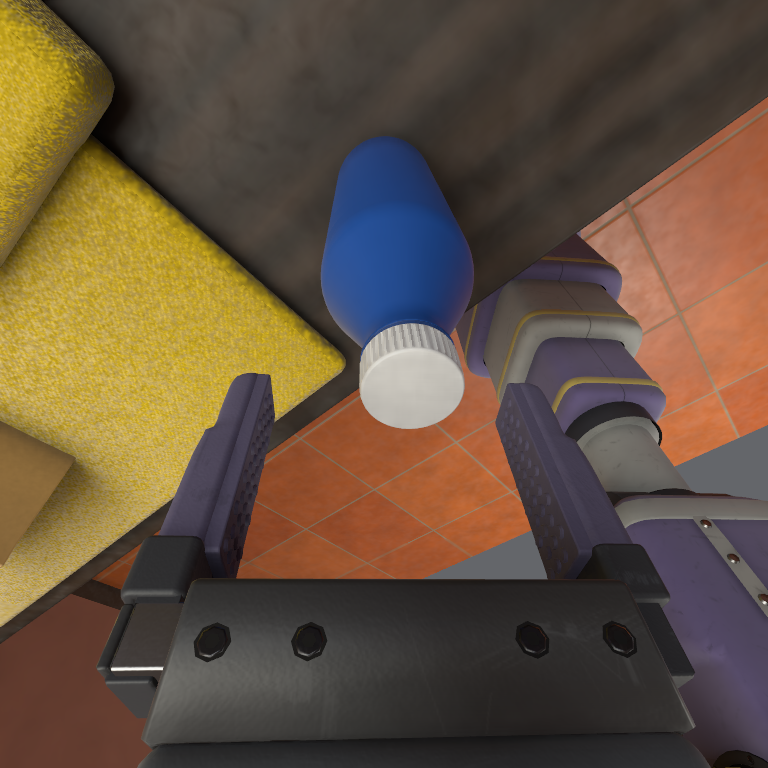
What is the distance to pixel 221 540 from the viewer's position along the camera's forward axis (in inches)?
3.20

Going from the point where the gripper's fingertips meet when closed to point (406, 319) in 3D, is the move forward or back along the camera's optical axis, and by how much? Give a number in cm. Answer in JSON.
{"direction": "forward", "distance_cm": 1.9}

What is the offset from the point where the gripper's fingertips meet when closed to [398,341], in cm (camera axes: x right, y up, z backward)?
(0.3, 1.8, -1.0)

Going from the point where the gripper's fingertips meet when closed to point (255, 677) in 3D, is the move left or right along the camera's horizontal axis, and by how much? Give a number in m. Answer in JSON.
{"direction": "left", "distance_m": 0.018}

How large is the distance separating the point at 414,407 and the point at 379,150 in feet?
0.68

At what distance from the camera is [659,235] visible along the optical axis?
4.119ft

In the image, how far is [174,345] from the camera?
0.41m

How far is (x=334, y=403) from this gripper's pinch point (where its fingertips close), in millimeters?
366

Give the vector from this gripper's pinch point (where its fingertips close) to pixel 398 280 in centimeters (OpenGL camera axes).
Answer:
(0.4, 4.5, -3.7)

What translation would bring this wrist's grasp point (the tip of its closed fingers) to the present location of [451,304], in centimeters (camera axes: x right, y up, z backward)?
(2.6, 3.7, -4.7)

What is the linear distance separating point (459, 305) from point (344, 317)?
0.166ft

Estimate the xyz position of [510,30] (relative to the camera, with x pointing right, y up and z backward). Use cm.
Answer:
(8.5, 23.9, -29.0)

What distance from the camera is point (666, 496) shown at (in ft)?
1.46

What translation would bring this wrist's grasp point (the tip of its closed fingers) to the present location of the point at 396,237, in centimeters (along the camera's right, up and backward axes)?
(0.4, 6.5, -4.8)

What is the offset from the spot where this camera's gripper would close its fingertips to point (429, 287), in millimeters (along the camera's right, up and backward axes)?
(16, 43, -39)

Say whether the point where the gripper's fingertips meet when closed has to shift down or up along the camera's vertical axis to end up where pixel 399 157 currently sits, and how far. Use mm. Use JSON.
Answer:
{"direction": "up", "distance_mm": 144}

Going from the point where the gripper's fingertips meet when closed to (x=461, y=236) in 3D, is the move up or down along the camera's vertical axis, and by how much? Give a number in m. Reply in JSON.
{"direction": "up", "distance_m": 0.072}

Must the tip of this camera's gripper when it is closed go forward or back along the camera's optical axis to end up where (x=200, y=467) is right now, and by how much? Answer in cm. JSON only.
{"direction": "back", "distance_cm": 3.7}

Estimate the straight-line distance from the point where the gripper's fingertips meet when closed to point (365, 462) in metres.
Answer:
1.73

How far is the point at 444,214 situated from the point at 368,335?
0.242ft
